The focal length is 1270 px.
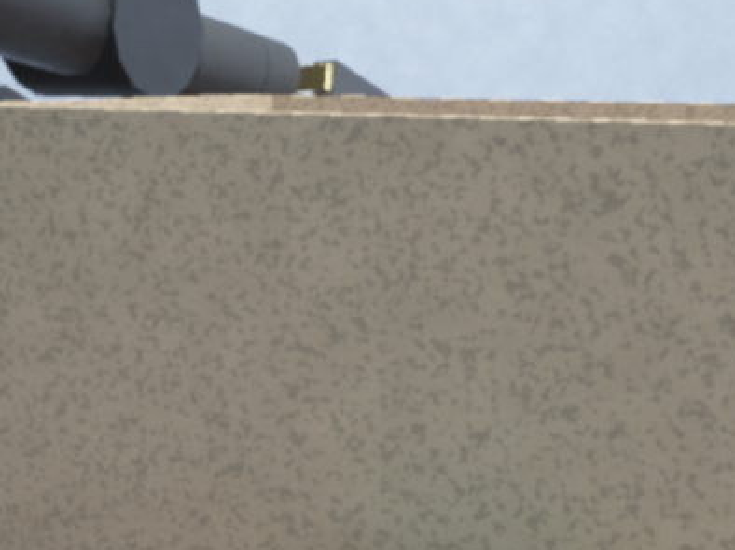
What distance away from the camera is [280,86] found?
3.565ft

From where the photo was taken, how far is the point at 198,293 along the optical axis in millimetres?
517

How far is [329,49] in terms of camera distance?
9.527 ft

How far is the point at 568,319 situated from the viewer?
45.4 centimetres

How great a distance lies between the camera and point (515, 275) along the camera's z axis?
1.508 ft

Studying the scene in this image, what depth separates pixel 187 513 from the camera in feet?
1.757

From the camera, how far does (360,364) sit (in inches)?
19.33

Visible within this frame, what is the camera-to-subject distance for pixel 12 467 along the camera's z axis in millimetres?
572

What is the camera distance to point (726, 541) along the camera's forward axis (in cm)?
44.1

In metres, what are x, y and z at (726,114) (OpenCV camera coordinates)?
(0.197, -0.088, 0.700)

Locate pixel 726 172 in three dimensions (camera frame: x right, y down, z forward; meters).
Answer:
(0.120, -0.034, 0.424)
